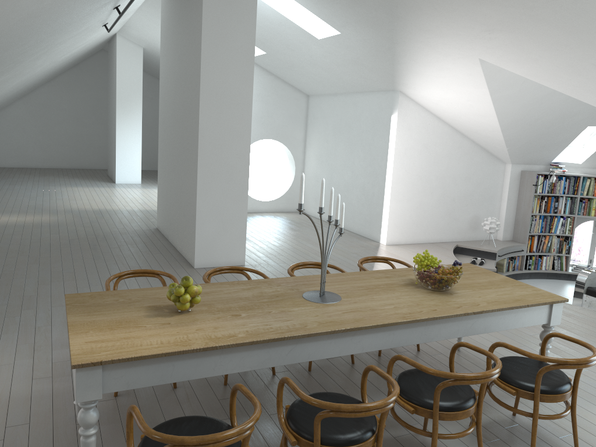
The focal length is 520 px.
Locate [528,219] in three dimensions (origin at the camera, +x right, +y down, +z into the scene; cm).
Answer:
(433, 22, 968)

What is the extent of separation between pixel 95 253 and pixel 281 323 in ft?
16.6

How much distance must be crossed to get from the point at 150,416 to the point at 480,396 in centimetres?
207

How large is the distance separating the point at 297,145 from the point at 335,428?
938 centimetres

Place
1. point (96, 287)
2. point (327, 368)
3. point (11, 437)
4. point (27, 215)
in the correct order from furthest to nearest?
point (27, 215) → point (96, 287) → point (327, 368) → point (11, 437)

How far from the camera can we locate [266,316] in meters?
3.06

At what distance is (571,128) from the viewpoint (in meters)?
8.64

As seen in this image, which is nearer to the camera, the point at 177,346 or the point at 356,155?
the point at 177,346

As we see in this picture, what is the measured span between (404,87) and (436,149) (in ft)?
4.65

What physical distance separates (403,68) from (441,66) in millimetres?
770

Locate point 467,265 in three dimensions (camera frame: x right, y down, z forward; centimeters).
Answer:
(150, 51, 458)

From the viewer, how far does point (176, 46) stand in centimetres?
758

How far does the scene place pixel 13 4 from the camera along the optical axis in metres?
3.96

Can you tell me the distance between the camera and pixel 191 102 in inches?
270

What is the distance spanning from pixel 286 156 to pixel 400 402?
23.5 meters

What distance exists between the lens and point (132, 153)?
48.5 ft

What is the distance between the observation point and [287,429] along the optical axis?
2561 mm

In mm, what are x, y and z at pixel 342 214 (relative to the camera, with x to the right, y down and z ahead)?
(316, 46, 3664)

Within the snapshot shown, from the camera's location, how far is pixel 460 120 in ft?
28.3

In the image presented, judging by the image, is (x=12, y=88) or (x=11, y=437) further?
(x=12, y=88)

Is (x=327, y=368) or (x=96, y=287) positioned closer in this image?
(x=327, y=368)

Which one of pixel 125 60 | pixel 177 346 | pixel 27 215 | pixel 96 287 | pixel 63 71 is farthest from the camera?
pixel 63 71

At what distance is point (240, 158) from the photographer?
682 centimetres
